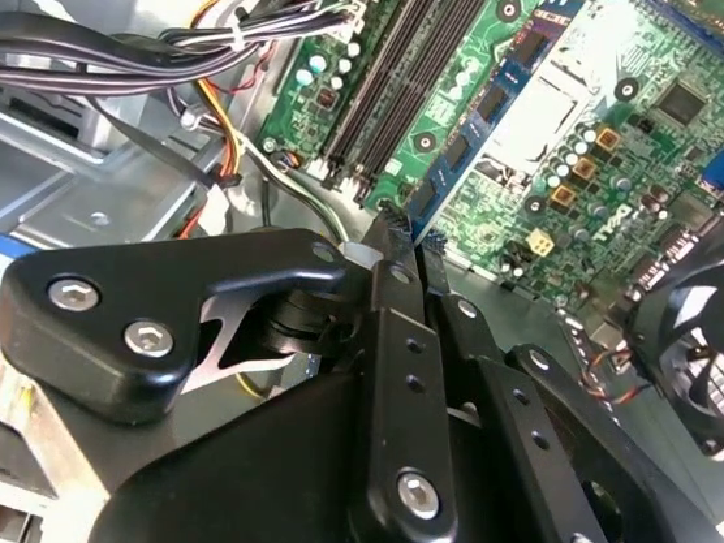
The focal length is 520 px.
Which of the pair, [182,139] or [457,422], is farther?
[182,139]

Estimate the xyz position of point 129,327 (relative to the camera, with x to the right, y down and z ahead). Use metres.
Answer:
(-0.032, 0.008, 0.072)

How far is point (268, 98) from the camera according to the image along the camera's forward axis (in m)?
0.277

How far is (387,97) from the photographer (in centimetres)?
26.4

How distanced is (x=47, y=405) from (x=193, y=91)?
22.1 cm

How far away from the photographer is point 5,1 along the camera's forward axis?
260 millimetres

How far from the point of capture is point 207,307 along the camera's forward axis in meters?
0.087

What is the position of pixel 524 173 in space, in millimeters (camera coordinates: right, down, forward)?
(89, -53, 283)

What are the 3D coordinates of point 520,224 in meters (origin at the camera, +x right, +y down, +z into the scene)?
(0.093, -0.027, 0.304)

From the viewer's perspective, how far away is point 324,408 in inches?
3.10

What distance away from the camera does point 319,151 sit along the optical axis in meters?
0.282

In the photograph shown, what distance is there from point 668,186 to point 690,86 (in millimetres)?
54

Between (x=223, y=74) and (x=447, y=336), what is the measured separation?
0.217 meters

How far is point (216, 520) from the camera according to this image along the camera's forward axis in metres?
0.056

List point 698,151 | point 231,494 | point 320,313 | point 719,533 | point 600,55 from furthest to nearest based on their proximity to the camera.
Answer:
point 698,151 → point 600,55 → point 320,313 → point 719,533 → point 231,494

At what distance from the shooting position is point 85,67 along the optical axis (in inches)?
7.41

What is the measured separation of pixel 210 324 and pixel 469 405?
0.164ft

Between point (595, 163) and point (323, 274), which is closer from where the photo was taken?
point (323, 274)

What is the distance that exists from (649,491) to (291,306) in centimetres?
7.4

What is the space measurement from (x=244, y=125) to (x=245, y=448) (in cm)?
24.3

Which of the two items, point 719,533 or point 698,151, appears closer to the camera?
point 719,533

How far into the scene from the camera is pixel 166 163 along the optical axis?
21.9cm

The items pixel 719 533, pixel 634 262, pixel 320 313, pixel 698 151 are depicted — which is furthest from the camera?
pixel 634 262
